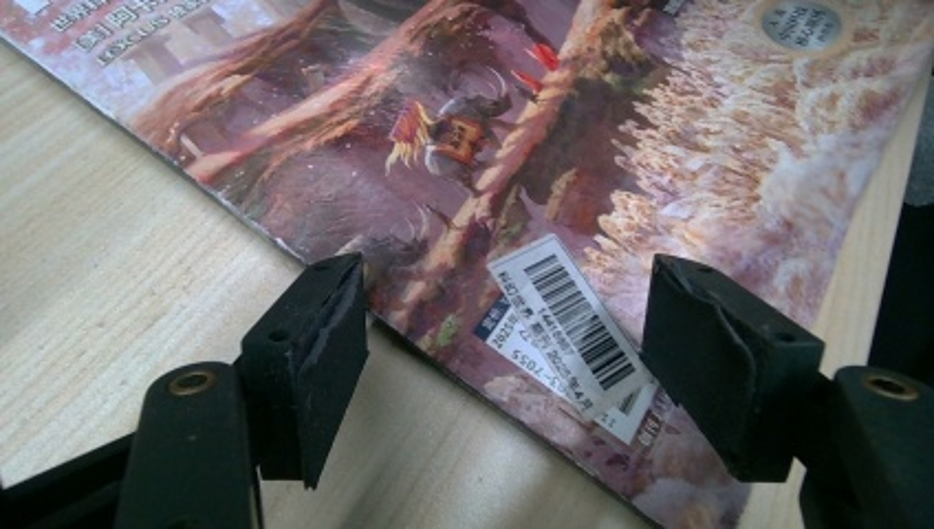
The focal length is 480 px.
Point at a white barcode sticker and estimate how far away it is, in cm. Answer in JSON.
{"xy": [567, 320], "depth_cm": 10.8}
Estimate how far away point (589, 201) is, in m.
0.121
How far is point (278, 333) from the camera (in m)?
0.067
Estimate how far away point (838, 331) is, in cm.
11.7
